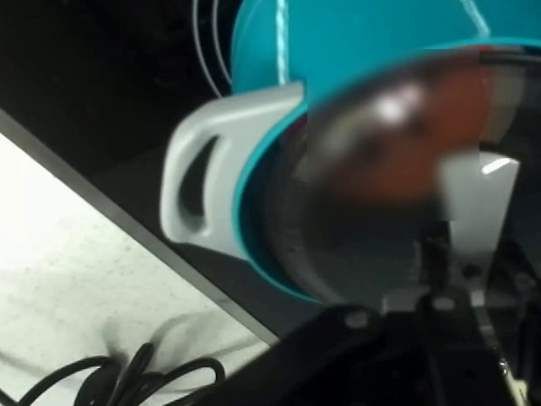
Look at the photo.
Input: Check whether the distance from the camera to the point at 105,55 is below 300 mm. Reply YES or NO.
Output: YES
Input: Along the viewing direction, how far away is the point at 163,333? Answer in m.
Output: approximately 0.384 m
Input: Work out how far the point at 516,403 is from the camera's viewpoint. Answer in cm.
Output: approximately 8.7 cm
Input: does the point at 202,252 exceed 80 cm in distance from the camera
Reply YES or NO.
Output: NO
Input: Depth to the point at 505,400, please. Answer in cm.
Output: approximately 8.7 cm
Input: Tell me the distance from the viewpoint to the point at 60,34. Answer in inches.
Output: approximately 8.6 in
